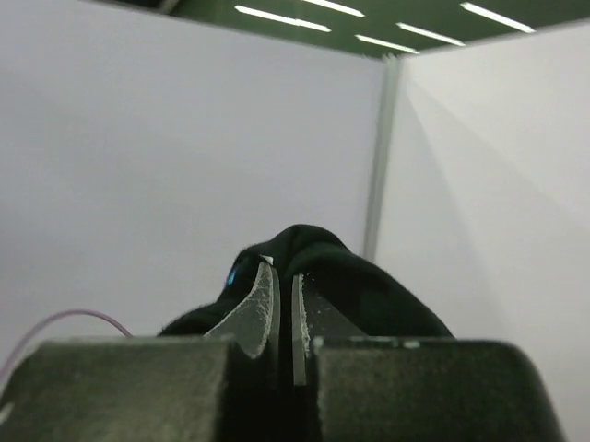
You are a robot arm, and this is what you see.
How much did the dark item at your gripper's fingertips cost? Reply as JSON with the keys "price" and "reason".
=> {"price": null, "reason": "The photo can't show what the item cost."}
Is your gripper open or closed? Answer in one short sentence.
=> My gripper is closed or very nearly closed.
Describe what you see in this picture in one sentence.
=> A black, cloth-like item is at the tips of my gripper's fingers, in front of plain white panels, with rows of bright ceiling lights above and a thin pinkish cord at the left.
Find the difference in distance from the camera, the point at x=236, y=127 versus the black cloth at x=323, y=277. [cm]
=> Approximately 58.3 cm
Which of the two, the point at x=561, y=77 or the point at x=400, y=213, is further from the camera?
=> The point at x=400, y=213
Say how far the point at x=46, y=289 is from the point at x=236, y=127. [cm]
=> Approximately 45.5 cm
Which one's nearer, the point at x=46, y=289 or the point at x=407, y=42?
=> The point at x=46, y=289
